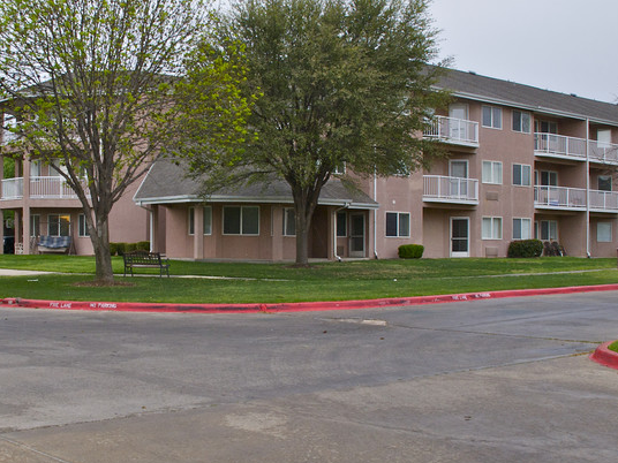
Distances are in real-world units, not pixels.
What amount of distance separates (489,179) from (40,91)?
3038 cm

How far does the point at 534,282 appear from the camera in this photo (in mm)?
27251

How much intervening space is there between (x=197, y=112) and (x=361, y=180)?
20605 millimetres

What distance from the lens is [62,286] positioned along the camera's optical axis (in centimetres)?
2321

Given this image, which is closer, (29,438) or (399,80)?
(29,438)

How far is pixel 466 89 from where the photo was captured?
4603 cm

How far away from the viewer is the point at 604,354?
38.7ft

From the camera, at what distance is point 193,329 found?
1478 cm

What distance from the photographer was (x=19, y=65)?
21508 millimetres

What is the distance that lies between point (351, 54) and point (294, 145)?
3.68m

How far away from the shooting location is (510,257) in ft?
156

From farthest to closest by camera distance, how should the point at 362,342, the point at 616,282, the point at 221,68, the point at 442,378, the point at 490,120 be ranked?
the point at 490,120, the point at 616,282, the point at 221,68, the point at 362,342, the point at 442,378

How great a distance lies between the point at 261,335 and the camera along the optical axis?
13952 millimetres

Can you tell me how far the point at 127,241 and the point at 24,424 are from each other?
37.5m

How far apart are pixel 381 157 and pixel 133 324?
53.6ft

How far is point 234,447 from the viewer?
648 centimetres

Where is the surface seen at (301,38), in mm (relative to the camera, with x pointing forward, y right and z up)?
(29290, -310, 6842)

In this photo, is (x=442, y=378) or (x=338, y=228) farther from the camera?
(x=338, y=228)

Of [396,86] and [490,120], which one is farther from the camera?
[490,120]

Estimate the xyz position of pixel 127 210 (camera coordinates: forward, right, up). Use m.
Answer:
(43.98, -9.94, 1.18)

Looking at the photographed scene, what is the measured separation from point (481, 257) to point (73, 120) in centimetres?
2931

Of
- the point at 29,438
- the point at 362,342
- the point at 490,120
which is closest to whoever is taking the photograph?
the point at 29,438

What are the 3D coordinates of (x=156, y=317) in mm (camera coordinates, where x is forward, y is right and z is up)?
(17311, -3286, -1843)
